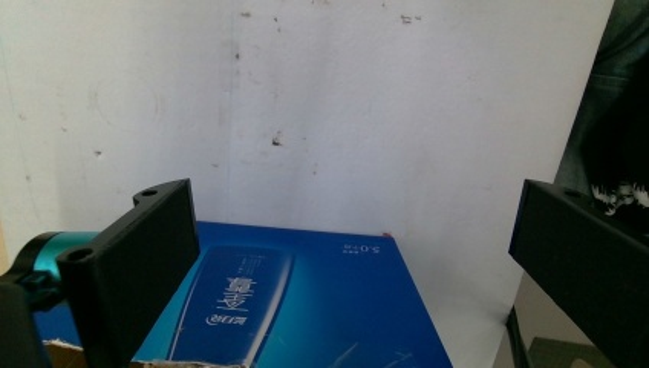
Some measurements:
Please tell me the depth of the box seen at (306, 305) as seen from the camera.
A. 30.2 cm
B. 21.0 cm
B.
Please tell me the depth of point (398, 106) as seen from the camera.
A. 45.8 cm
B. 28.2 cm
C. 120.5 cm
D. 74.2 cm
B.
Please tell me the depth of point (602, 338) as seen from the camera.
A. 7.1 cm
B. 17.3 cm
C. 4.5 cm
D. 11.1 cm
A.
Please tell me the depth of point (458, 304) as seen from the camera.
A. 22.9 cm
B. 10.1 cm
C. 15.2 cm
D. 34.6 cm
D.
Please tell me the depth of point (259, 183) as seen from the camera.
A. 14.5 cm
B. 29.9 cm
B.
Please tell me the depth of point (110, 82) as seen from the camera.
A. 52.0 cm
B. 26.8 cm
B.
